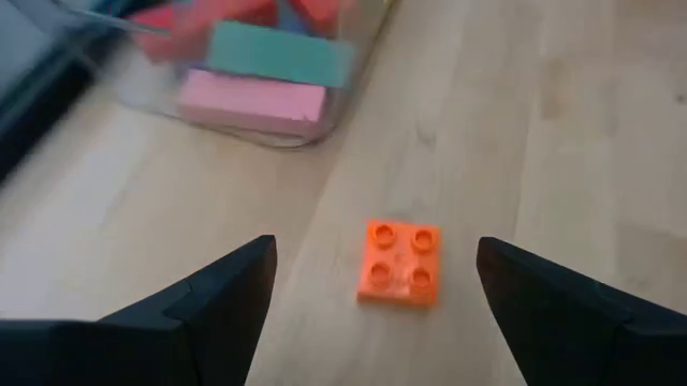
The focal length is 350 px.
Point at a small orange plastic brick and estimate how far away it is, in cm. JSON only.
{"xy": [399, 273], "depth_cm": 13.8}
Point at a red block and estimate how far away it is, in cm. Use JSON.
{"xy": [185, 19], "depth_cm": 18.3}
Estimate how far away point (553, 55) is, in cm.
21.6
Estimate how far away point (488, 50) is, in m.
0.218
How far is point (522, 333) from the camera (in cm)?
8.4
